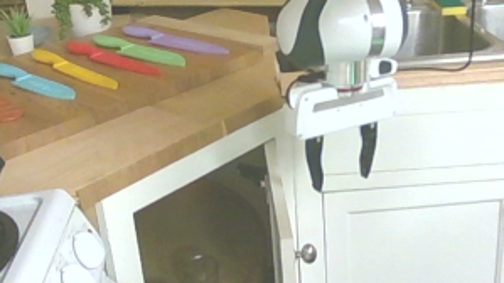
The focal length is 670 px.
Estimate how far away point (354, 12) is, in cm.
87.4
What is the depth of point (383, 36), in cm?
88.6
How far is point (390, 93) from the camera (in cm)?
107.1
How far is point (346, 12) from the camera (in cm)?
87.2
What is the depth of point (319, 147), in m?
1.032
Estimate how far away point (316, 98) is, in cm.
99.7
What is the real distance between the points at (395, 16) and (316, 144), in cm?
24.6
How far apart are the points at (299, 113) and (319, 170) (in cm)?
11.2
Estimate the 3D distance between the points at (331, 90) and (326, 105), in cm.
2.5
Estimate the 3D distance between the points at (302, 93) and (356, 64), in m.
0.091
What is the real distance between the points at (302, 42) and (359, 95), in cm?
21.9
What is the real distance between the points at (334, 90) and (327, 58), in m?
0.134
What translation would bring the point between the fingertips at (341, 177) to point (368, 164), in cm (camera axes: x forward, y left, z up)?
0.8, -4.5, 2.1
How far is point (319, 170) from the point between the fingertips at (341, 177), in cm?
6.0
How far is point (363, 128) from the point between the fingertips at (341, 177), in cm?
8.7
